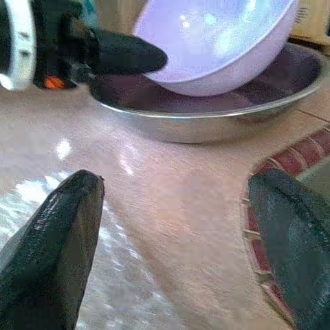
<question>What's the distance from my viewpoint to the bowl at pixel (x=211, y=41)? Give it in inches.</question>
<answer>10.5 in</answer>
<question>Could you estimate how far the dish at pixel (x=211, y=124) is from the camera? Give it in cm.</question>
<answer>16.4 cm</answer>
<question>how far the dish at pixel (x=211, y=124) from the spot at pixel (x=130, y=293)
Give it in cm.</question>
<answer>10.1 cm</answer>
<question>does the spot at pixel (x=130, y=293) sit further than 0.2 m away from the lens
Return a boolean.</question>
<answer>false</answer>
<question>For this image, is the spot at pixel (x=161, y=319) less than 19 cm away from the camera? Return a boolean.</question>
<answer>true</answer>
